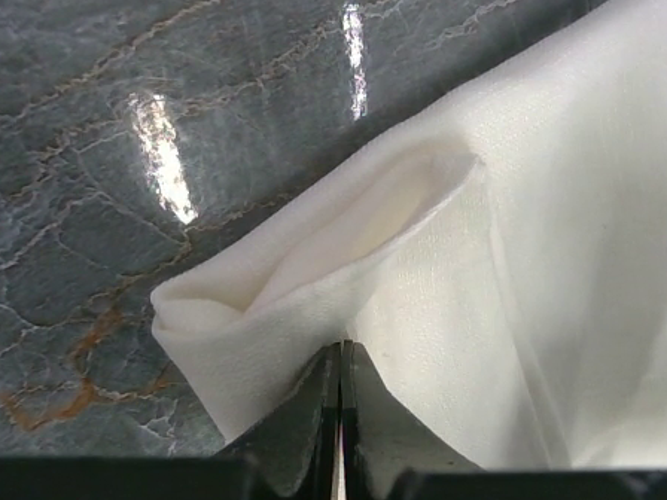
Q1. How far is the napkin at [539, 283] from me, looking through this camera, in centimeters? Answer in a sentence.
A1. The range from the camera to the napkin at [539, 283] is 18.7 centimeters.

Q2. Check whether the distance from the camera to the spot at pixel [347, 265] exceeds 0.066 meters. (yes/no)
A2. yes

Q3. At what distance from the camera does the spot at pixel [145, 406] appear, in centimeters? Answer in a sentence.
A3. The spot at pixel [145, 406] has a depth from the camera of 13.1 centimeters.

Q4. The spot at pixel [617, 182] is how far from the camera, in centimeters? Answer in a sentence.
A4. Measured from the camera, the spot at pixel [617, 182] is 18.9 centimeters away.

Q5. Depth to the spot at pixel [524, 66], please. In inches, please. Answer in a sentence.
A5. From the viewpoint of this photo, the spot at pixel [524, 66] is 6.0 inches away.

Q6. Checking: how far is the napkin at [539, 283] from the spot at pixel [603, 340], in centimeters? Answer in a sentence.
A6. The napkin at [539, 283] and the spot at pixel [603, 340] sit about 5.1 centimeters from each other.

